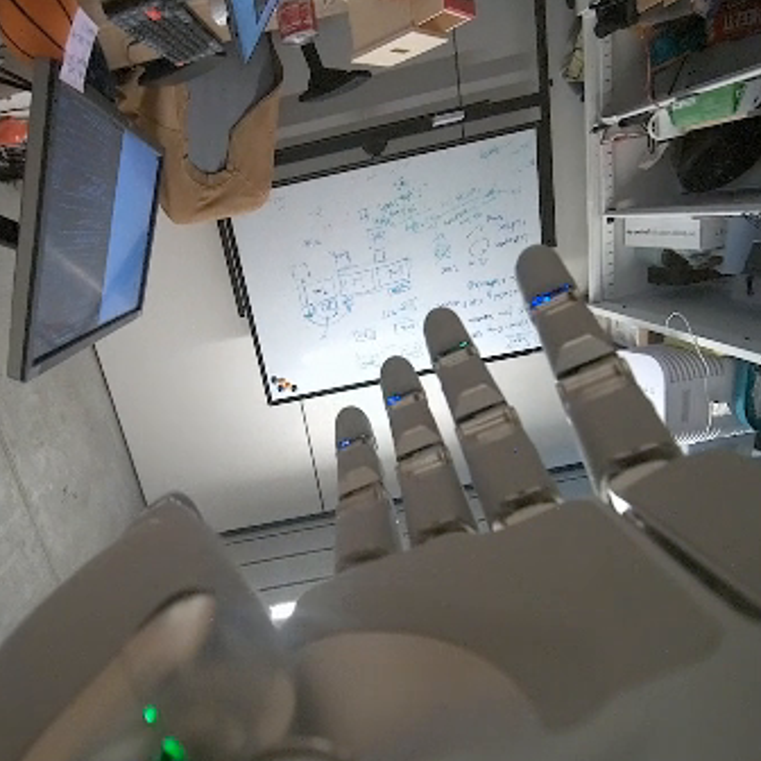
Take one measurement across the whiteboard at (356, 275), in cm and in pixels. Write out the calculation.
Real size ≈ 114.5 cm
Edges: (247, 299), (540, 236)
Size in the image = √((540 − 247)² + (299 − 236)²) = 300 px
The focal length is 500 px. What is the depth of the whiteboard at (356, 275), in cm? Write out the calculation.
Depth = focal length × real size ÷ size in the image = 500 × 114.5 ÷ 300 = 190.8 cm
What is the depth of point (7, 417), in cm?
166.0
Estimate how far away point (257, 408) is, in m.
2.373
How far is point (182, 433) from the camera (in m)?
2.425
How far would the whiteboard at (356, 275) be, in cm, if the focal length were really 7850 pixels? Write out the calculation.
Depth = focal length × real size ÷ size in the image = 7850 × 114.5 ÷ 300 = 2996.1 cm
